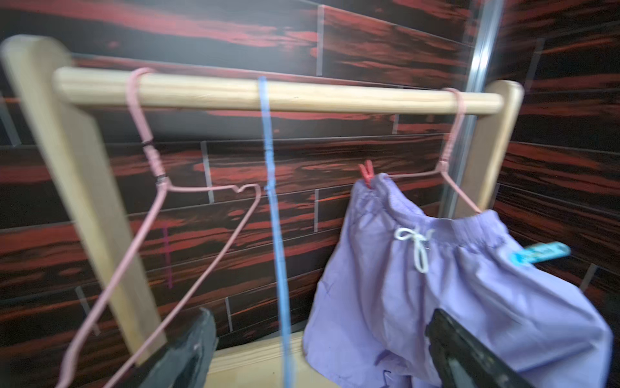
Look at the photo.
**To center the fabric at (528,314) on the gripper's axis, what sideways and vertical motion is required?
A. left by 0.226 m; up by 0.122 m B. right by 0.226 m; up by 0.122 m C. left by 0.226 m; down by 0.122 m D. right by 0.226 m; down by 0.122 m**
D. right by 0.226 m; down by 0.122 m

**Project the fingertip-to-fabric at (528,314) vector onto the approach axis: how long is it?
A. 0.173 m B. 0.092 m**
B. 0.092 m

